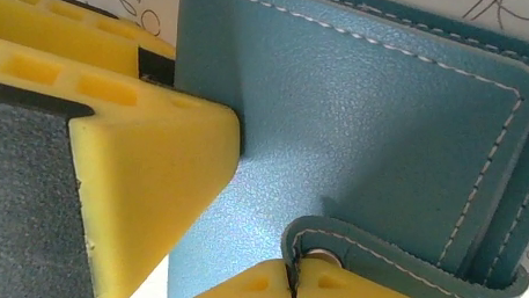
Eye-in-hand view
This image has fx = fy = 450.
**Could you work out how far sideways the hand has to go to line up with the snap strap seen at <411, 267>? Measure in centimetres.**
2.1 cm to the right

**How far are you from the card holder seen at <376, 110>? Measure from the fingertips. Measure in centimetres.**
4.1 cm

